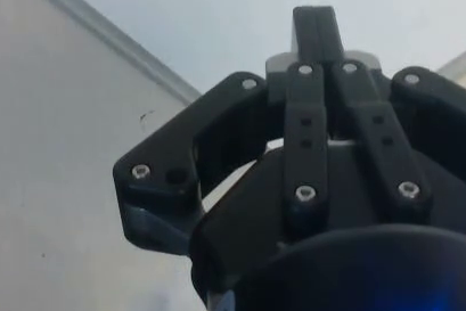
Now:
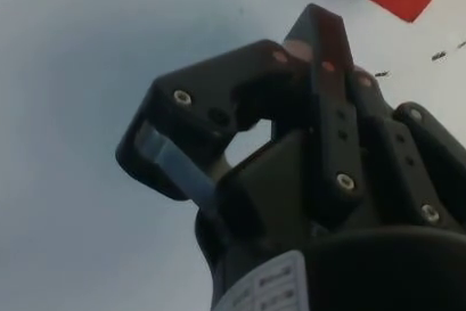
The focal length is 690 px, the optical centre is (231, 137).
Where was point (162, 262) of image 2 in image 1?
out of view
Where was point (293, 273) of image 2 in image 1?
moved
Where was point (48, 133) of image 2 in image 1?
out of view
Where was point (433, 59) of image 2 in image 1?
out of view
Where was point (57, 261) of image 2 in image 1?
out of view
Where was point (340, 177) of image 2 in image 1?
moved
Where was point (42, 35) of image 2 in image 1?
out of view
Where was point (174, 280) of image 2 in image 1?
out of view
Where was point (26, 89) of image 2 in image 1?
out of view
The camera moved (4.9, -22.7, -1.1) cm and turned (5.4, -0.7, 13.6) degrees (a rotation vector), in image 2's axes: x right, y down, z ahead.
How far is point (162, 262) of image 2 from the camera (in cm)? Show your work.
In image 1: out of view, so can't triangulate
Estimated depth ≈ 42.1 cm
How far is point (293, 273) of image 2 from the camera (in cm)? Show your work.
In image 1: it moved, so can't triangulate
Estimated depth ≈ 11.7 cm
